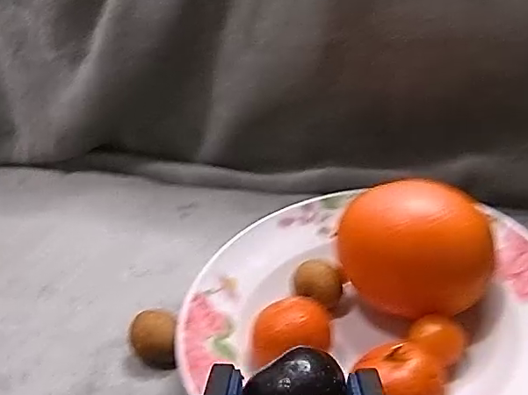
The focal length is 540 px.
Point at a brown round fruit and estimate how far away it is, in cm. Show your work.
Position in the image: (154, 327)
Edge pixels: (150, 364), (153, 309)
Span in pixels = sqrt((153 - 150)^2 + (364 - 309)^2) = 55 px
True span ≈ 2.8 cm
Depth = focal length * true span / span in pixels = 540 * 2.8 / 55 = 27.5 cm
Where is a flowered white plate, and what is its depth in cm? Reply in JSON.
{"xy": [510, 379], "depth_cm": 20.9}
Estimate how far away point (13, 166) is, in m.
0.484
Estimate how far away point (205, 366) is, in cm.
22.8
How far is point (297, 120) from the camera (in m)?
0.349
